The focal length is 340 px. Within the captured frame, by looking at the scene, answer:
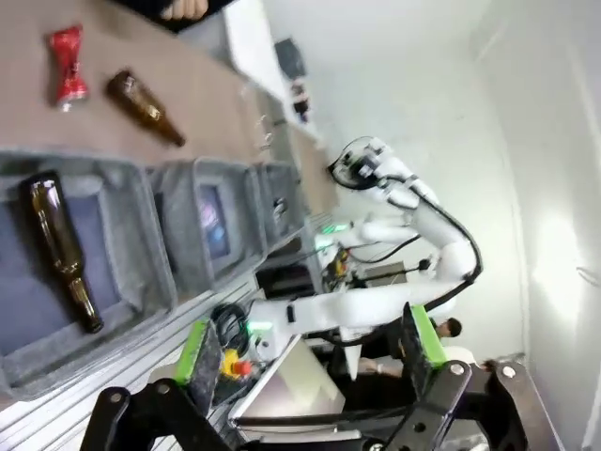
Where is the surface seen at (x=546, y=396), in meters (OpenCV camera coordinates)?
(2.643, 1.783, 2.671)

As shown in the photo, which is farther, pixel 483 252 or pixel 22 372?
pixel 483 252

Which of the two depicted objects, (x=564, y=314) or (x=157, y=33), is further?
(x=564, y=314)

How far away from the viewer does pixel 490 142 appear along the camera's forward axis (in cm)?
292.6

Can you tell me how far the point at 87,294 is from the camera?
338mm

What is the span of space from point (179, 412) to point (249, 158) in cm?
96.8

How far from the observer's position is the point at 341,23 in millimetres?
2321

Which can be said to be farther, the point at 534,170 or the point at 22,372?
the point at 534,170

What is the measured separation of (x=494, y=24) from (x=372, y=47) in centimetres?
115.1

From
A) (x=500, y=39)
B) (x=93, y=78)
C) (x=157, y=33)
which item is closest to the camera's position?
(x=93, y=78)

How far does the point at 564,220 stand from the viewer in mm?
2017

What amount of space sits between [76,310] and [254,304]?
0.74 m

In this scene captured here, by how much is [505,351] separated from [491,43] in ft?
10.68

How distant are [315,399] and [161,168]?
0.98 m

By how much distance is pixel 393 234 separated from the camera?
210.6cm

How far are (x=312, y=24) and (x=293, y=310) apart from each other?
224.1cm

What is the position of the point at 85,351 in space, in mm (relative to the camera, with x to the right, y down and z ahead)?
(-244, 137, 315)

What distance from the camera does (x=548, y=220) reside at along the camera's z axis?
7.582 ft

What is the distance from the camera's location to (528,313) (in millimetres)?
3114

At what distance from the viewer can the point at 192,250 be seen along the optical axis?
495 mm

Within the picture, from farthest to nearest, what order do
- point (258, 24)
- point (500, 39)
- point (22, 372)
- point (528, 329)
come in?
point (528, 329), point (500, 39), point (258, 24), point (22, 372)

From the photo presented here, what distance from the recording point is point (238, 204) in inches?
30.52

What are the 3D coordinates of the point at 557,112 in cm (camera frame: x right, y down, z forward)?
(173.2, -80.0, 173.6)
